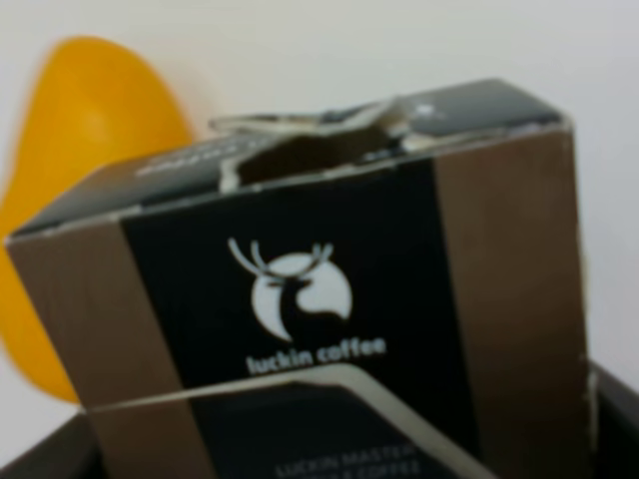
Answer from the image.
Along the optical axis, what's the offset from the carton @ column 301, row 289 to the point at column 162, row 61 (millimetres)? A rough figure will do. -> 161 millimetres
Determine the distance from the carton @ column 301, row 289 to the point at column 238, row 448. Report lengths in millimetres. A rough figure will do. -> 25 millimetres
Distance from camera to the point at column 157, row 315: does it exceed 40 millimetres? -> yes
depth from camera for the point at column 262, row 322
Report lengths in millimetres. A rough figure will do. -> 73 millimetres
how far apart the point at column 99, row 245 and the point at column 162, row 61
Report lengths in millimetres. A rough figure will do. -> 179 millimetres
